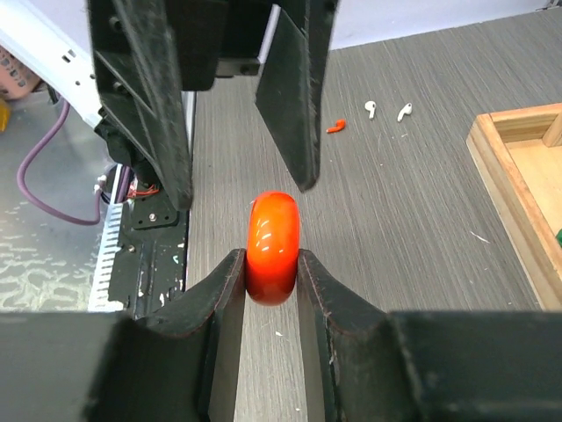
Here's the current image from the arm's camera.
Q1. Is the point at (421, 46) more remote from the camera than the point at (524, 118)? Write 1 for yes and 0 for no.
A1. 1

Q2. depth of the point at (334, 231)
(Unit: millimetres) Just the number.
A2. 452

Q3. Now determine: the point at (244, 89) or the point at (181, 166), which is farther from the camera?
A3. point at (244, 89)

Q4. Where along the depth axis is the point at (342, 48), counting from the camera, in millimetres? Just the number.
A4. 649

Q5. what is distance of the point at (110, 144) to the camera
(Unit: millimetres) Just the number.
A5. 436

